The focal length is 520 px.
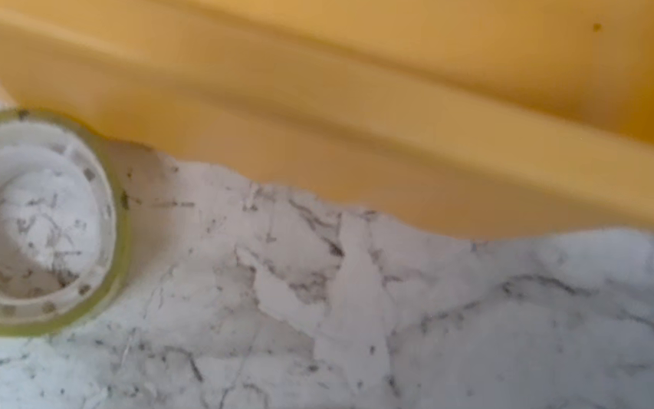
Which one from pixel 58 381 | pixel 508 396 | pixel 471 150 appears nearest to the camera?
pixel 471 150

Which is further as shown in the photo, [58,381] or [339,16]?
[339,16]

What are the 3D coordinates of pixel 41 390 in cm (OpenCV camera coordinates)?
(-5.8, 3.5, 9.3)

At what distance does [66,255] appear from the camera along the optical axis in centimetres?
10.0

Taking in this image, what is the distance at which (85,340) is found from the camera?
98 millimetres

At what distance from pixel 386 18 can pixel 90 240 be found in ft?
0.258

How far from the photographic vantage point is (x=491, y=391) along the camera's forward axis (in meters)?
0.122

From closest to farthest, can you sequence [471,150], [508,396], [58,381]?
[471,150]
[58,381]
[508,396]

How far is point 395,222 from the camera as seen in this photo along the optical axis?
123mm

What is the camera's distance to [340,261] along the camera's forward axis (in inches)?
4.64

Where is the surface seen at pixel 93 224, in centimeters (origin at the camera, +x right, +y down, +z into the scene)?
(-4.9, 0.3, 10.3)

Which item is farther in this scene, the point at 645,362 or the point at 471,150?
the point at 645,362

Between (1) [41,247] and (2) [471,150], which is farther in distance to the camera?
(1) [41,247]

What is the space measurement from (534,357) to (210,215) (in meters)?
0.075

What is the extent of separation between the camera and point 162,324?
0.340 ft

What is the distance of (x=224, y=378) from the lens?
105 mm

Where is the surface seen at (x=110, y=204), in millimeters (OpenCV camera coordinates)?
(-39, -1, 89)

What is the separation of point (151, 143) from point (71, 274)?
1.22 inches

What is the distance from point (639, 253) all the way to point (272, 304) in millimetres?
80

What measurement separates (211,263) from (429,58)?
0.063 metres

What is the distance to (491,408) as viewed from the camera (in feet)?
0.398

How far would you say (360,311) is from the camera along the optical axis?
4.61 inches

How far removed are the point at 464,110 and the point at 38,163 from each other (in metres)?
0.080
